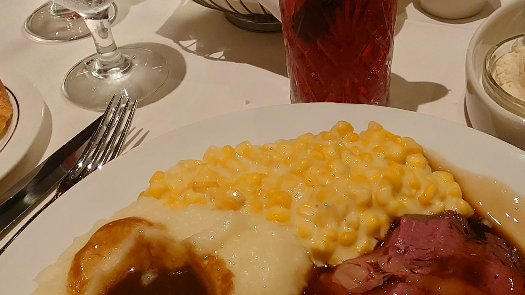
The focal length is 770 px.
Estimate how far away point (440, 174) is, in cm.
33.7
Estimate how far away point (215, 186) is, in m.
0.329
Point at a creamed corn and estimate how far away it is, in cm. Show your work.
Position in the image: (319, 184)
Endpoints: (152, 182), (459, 189)
Apparent size = √((459 − 152)² + (189 − 182)²) = 307 px
Physical size ≈ 13.2 cm
Distance = focal length × physical size / apparent size = 770 × 13.2 / 307 = 33.1 cm
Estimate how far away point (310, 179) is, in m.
0.331
